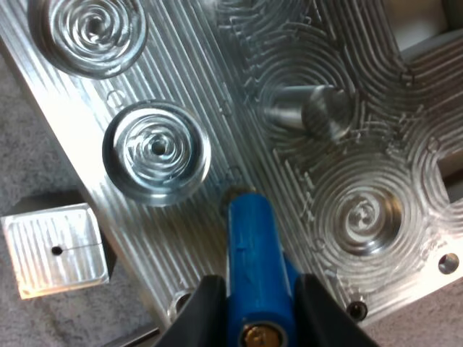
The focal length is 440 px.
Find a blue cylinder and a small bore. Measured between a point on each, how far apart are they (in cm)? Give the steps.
Blue cylinder: at (259, 299), depth ≈ 9.7 cm
Small bore: at (449, 263), depth ≈ 20.2 cm
Offset across the image ≈ 9.2 cm
Depth offset = 20.2 - 9.7 = 10.5 cm
Straight-line distance = sqrt(offset across the image^2 + depth offset^2) = sqrt(9.2^2 + 10.5^2) = 14.0 cm
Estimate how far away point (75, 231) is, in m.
0.198
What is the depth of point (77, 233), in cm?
19.8
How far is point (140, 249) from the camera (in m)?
0.175
